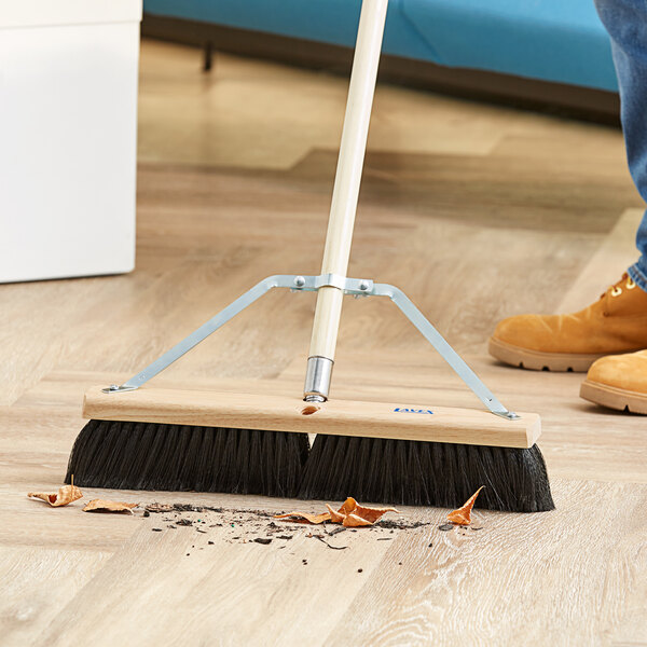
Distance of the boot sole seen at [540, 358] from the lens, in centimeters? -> Somewhere near 219.0cm.
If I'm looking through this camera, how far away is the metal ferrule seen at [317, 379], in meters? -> It's 1.743m away.
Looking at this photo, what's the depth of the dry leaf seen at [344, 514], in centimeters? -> About 169.1cm from the camera.
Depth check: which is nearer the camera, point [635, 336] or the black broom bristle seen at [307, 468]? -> The black broom bristle seen at [307, 468] is closer.
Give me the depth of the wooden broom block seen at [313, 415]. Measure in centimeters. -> I'd say 169.1cm.
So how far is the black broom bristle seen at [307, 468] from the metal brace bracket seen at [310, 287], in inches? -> Around 7.5in.
